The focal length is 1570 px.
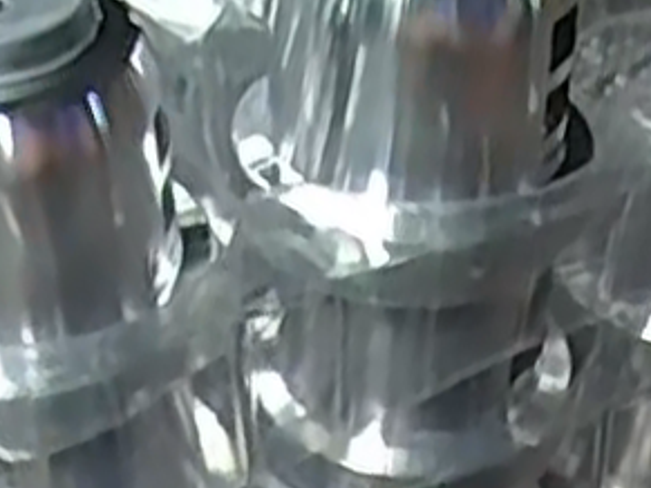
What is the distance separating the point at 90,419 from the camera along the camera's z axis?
13.28 inches

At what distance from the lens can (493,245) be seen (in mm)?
363

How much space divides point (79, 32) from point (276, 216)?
7.6cm

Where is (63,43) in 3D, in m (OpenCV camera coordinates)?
(-0.052, -0.040, 0.319)

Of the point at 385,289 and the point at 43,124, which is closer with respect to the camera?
the point at 43,124

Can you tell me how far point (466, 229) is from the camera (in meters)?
0.360

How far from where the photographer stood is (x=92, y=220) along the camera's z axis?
344 millimetres

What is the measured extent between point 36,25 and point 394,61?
8.6 centimetres

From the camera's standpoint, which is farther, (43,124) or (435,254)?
(435,254)

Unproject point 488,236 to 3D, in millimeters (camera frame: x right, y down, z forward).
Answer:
(38, -2, 360)

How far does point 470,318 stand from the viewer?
0.390 metres

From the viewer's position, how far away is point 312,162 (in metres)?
0.382

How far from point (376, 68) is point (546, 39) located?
4.0 cm

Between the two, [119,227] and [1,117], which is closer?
[1,117]

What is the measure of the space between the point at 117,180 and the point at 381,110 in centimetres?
6.7

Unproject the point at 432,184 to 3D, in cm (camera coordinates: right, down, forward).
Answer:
(2.6, -1.4, 37.9)

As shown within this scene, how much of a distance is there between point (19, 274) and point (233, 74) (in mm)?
134

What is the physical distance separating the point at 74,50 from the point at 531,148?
0.122m

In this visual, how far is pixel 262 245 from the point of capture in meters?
0.387

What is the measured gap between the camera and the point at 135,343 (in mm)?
325

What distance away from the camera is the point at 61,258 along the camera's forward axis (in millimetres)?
342
